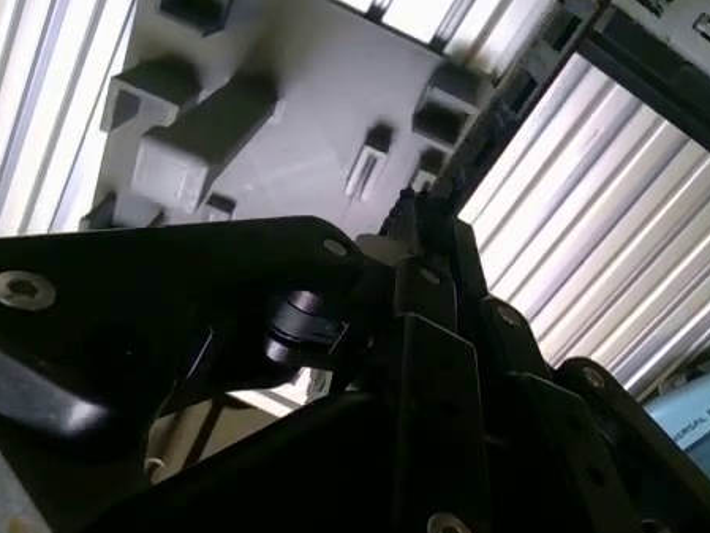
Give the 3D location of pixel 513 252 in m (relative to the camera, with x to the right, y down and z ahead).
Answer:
(0.107, -0.010, 0.415)

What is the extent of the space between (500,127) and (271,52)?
24.6 centimetres

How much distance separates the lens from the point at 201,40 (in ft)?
1.201

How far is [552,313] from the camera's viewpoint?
17.12 inches

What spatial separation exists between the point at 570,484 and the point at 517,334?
0.043 m

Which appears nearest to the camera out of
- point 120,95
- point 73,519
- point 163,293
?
point 73,519

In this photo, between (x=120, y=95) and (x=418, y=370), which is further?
(x=120, y=95)

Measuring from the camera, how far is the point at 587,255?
410 millimetres

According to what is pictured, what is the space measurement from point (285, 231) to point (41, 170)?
1.236 ft

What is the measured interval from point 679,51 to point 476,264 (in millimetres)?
117

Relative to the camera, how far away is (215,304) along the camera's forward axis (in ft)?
0.296

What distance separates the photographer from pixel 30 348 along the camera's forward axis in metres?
0.068

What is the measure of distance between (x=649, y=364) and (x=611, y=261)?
0.095 m

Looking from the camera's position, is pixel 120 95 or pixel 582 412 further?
pixel 120 95

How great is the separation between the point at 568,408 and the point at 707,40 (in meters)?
0.154

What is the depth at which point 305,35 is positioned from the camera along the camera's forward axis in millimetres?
359

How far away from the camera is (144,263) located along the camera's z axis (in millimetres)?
87

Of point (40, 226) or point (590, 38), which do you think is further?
point (40, 226)

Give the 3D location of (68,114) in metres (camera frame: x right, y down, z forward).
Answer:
(-0.177, -0.095, 0.405)

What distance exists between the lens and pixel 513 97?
0.152m

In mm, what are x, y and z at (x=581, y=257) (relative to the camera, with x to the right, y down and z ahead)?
(153, -6, 411)

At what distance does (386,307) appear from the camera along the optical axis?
11.2 cm

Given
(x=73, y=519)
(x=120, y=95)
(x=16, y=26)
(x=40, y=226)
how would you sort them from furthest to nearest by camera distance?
(x=40, y=226)
(x=16, y=26)
(x=120, y=95)
(x=73, y=519)
